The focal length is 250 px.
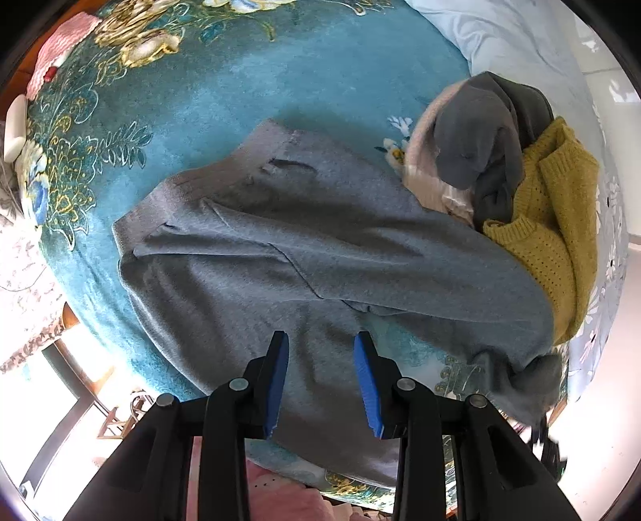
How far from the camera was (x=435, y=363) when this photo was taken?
31.2 cm

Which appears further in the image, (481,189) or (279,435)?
(279,435)

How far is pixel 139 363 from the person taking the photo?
23.8 centimetres

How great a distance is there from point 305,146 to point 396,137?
11.2 centimetres

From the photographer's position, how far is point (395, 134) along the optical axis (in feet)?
0.826

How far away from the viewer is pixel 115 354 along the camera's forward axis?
0.230 m

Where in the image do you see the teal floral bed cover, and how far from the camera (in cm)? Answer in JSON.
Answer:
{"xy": [248, 76], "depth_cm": 21.0}

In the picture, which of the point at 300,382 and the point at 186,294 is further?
the point at 300,382

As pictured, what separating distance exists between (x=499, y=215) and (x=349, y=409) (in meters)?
0.308

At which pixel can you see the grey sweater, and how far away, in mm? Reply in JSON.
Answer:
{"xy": [305, 257], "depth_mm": 238}

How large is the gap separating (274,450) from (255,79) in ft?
1.574

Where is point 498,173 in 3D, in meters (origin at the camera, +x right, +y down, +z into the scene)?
(0.205, -0.111, 0.213)

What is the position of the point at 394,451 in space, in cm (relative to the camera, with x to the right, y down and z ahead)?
(12.6, 30.7, 32.4)

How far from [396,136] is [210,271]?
0.841 feet

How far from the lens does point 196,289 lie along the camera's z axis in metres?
0.233

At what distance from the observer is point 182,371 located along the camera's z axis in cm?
23.3

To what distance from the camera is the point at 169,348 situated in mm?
221

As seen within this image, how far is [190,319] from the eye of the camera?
23.2 cm
